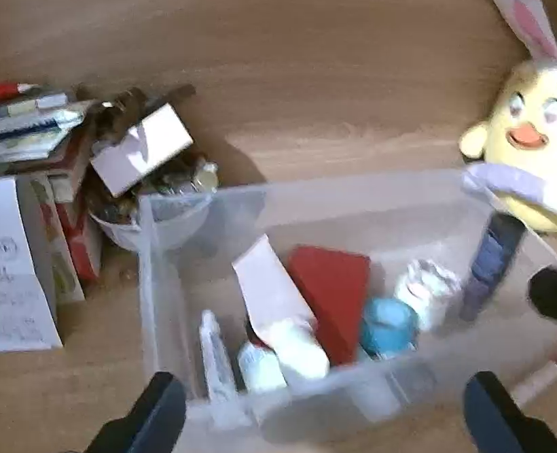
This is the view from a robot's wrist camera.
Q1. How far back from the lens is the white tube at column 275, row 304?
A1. Approximately 0.228 m.

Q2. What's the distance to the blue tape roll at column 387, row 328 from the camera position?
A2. Roughly 0.246 m.

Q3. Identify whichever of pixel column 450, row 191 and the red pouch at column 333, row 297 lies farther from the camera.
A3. It would be pixel column 450, row 191.

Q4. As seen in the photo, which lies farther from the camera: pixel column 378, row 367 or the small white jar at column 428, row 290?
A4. Looks like the small white jar at column 428, row 290.

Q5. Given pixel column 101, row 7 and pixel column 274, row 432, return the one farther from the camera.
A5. Pixel column 101, row 7 is the farther one.

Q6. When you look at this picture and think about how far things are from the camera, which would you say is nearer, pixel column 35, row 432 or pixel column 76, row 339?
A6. Pixel column 35, row 432.

